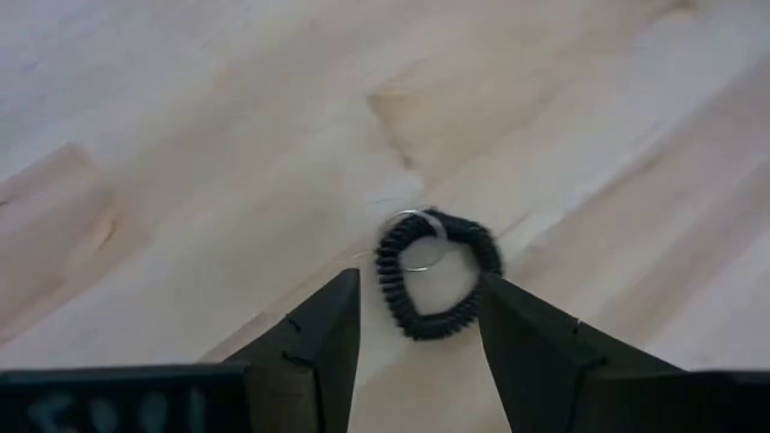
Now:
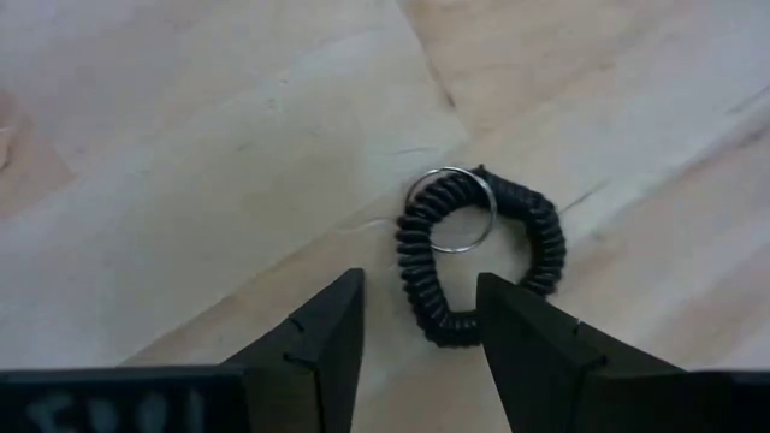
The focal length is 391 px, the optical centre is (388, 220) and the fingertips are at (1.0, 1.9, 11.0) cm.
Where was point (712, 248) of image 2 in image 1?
[627, 252]
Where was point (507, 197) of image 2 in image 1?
[454, 228]
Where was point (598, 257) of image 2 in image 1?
[533, 267]
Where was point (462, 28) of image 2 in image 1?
[412, 111]
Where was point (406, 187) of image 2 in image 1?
[380, 226]
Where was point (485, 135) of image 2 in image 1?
[436, 184]
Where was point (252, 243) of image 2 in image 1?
[273, 275]
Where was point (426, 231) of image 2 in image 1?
[396, 257]
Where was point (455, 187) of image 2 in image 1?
[415, 223]
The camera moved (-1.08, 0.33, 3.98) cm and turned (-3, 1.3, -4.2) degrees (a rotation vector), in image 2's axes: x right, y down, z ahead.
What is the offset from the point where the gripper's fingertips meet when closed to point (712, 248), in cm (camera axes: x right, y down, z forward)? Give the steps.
Match in image 1: (627, 252)
Lens distortion: small
Without the rotation = (627, 252) rotated by (3, -1.3, 4.2) degrees = (612, 248)
Parallax in x = 612 - 712 = -100 px
Pixels from centre = 612 - 388 = 224 px
Depth = (focal length · move right - pixels from centre · move ahead) / parallax = (391 · (-1.08) - 224 · 3.98) / (-100) = (-422.28 - 891.52) / (-100) = -1313.8 / (-100) = 13.1 cm
Right of the camera = (x - centre x) · depth / focal length = (712 - 388) · 13.1 / 391 = 10.9 cm
Down from the camera = (y - centre y) · depth / focal length = (248 - 220) · 13.1 / 391 = 0.9 cm
From the fingertips = (right, down, depth) - fingertips = (10.9, 0.9, 13.1) - (1.0, 1.9, 11.0) = (9.9, -1.0, 2.1) cm
Between the fingers? no
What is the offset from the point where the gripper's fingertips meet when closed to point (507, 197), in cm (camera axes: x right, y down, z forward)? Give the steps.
Match in image 1: (454, 228)
Lens distortion: small
Without the rotation = (454, 228) rotated by (3, -1.3, 4.2) degrees = (445, 212)
Parallax in x = 445 - 507 = -62 px
Pixels from centre = 445 - 388 = 57 px
Depth = (focal length · move right - pixels from centre · move ahead) / parallax = (391 · (-1.08) - 57 · 3.98) / (-62) = (-422.28 - 226.86) / (-62) = -649.14 / (-62) = 10.5 cm
Right of the camera = (x - centre x) · depth / focal length = (507 - 388) · 10.5 / 391 = 3.2 cm
Down from the camera = (y - centre y) · depth / focal length = (197 - 220) · 10.5 / 391 = -0.6 cm
From the fingertips = (right, down, depth) - fingertips = (3.2, -0.6, 10.5) - (1.0, 1.9, 11.0) = (2.2, -2.5, -0.5) cm
Between the fingers? no
